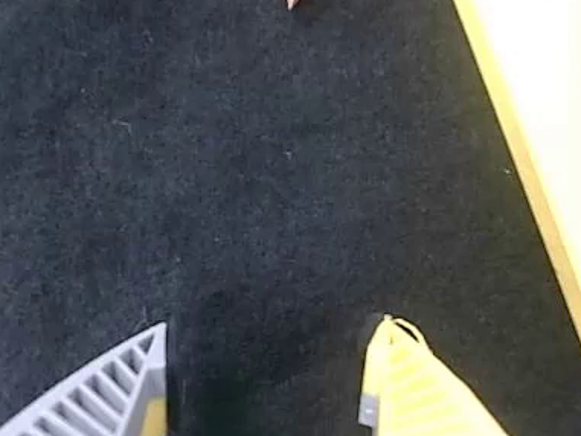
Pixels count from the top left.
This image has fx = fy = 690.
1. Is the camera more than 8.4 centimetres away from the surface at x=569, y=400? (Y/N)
Y.
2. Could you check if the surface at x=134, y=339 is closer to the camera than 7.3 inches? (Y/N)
Y.
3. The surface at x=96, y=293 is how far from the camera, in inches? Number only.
5.1
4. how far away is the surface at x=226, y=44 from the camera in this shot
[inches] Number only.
5.5
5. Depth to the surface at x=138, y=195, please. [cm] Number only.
13.3
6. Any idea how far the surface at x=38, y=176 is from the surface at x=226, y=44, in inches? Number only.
1.8
